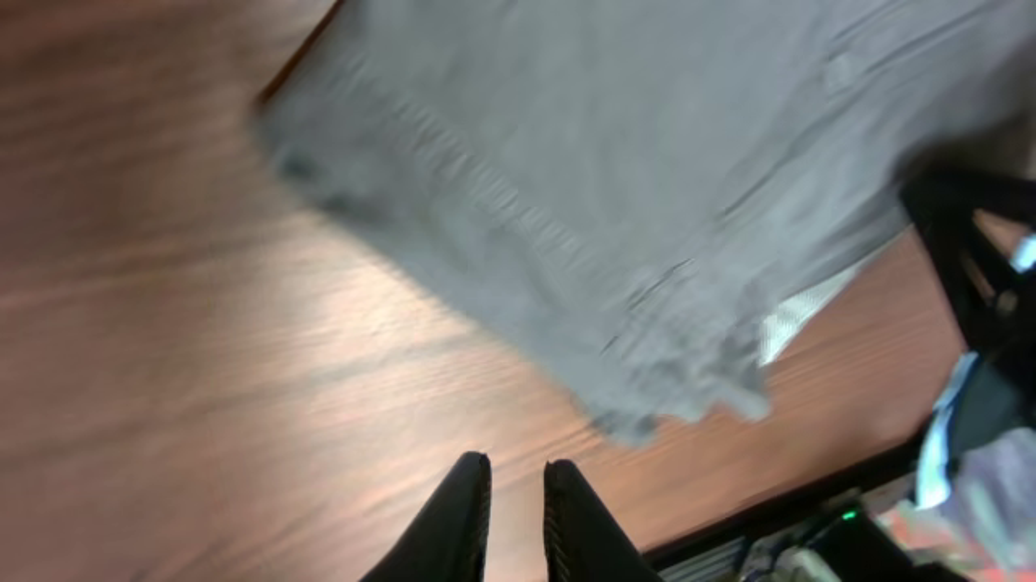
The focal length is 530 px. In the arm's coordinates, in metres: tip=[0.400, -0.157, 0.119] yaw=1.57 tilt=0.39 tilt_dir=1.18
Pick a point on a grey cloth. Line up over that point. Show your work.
Grey cloth: pixel (609, 160)
Spot straight below the gripper: (394, 198)
Error right in the image ≈ 0.089 m
Error up in the image ≈ 0.004 m
Image right, in the arm's axes = (cos(yaw), sin(yaw)) = (cos(1.57), sin(1.57)) = (0.001, 1.000)
Image up, in the arm's axes = (-sin(yaw), cos(yaw)) = (-1.000, 0.001)
Move = error right · image right + error up · image up = 0.089 · (0.001, 1.000) + 0.004 · (-1.000, 0.001) = (-0.004, 0.089) m
Target = tip + move = (0.400, -0.157) + (-0.004, 0.089) = (0.396, -0.068) m
Distance to move = √((-0.004)² + 0.089²) = 0.089 m
Lined up before the move (within 0.02 m)? 0.089 ≥ 0.02, so no
